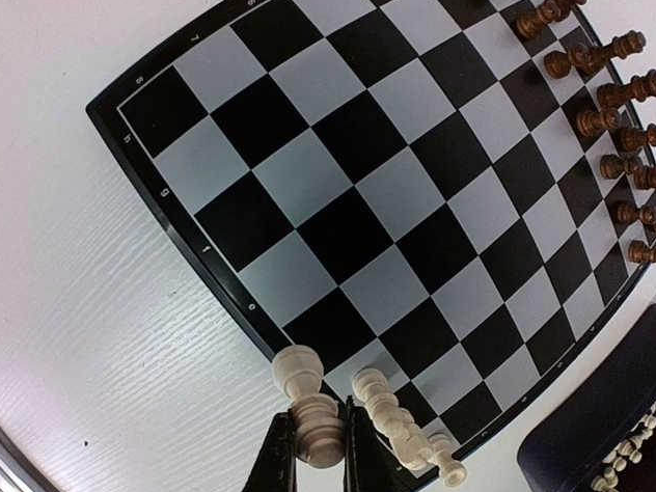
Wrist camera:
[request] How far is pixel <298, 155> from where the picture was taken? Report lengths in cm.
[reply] 14.9 cm
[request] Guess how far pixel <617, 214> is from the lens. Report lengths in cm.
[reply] 17.6 cm
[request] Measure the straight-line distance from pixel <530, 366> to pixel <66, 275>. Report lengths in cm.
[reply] 26.4 cm
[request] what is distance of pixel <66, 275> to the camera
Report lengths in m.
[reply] 0.154 m
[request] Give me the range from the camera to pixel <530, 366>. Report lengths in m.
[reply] 0.178 m
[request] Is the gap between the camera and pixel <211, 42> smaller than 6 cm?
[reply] no
